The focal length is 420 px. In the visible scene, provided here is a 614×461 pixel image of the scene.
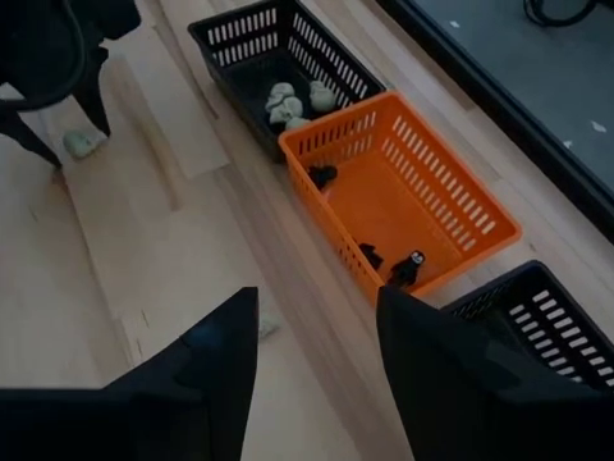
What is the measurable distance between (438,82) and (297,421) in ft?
1.182

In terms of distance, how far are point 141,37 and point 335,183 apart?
0.272 metres

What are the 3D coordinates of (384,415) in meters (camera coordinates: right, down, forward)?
(0.051, 0.124, 0.282)

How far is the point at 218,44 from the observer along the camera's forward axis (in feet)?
1.294

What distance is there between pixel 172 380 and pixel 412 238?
1.014 ft

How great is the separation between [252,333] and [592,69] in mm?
1961

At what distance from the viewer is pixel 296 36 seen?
0.419 metres

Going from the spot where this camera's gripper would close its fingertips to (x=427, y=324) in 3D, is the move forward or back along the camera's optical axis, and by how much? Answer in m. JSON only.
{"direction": "back", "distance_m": 0.027}

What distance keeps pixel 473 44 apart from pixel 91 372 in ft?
5.770

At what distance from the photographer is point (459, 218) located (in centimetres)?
33.7

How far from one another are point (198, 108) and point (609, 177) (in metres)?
1.436

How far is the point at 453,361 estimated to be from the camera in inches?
2.76

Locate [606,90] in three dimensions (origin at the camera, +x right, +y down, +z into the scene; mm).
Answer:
(1071, -502, 1566)

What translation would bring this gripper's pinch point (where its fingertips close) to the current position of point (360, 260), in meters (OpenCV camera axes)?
(0.032, 0.001, 0.168)

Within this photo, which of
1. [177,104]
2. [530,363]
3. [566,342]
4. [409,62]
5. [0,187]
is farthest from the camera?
[409,62]

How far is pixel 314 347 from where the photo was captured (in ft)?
0.978

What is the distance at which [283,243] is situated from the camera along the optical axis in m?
0.335

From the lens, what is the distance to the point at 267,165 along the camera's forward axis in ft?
1.215

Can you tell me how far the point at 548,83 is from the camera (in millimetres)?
1558

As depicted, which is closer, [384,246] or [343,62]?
[384,246]

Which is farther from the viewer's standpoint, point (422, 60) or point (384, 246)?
point (422, 60)

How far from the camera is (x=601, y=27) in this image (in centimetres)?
174.5

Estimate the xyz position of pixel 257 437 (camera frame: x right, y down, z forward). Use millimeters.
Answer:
(-32, 134, 266)

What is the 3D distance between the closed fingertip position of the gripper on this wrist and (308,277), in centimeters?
21.5

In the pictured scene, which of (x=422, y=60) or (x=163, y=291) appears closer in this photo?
(x=163, y=291)

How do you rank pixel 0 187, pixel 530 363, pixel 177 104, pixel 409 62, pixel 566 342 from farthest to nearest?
pixel 409 62 > pixel 177 104 > pixel 0 187 > pixel 566 342 > pixel 530 363

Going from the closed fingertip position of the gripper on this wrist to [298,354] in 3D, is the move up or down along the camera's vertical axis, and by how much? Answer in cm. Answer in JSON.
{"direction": "down", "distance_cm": 6.8}
